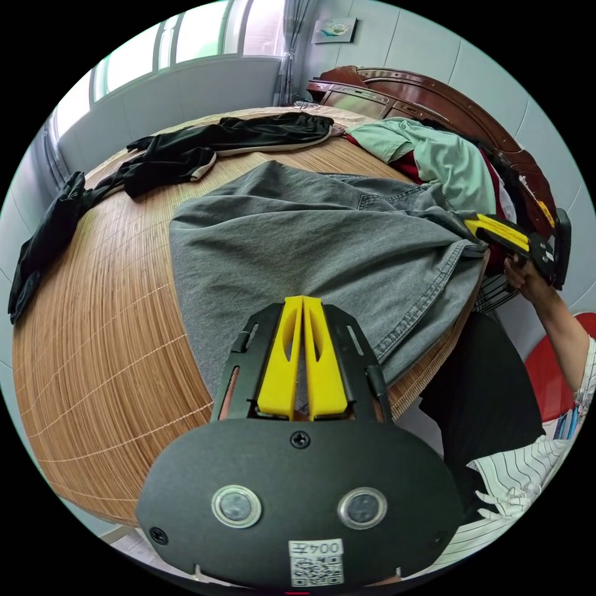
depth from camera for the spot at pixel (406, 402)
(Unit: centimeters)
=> ~15.9cm.
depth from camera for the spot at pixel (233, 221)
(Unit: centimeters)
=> ~19.1cm.
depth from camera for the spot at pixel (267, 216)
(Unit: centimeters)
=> ~19.7cm.
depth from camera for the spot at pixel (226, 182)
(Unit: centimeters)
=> ~29.7cm.
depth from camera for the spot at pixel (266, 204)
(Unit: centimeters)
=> ~22.0cm.
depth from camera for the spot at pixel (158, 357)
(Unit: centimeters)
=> ~14.0cm.
